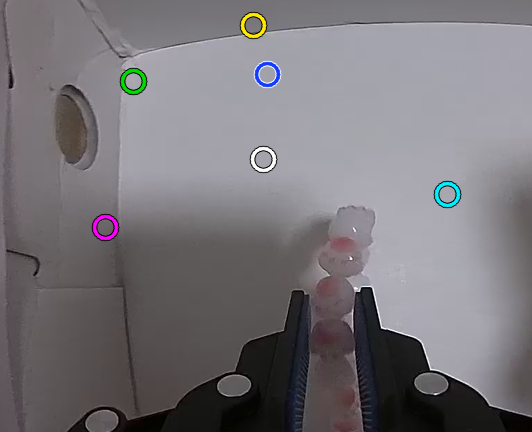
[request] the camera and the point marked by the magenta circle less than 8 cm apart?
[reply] no
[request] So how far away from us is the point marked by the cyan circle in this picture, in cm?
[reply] 17 cm
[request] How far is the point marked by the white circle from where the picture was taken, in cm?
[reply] 18 cm
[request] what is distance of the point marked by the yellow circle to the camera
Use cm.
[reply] 19 cm
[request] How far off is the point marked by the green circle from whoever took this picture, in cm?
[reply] 20 cm
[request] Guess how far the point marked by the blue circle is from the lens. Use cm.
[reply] 19 cm
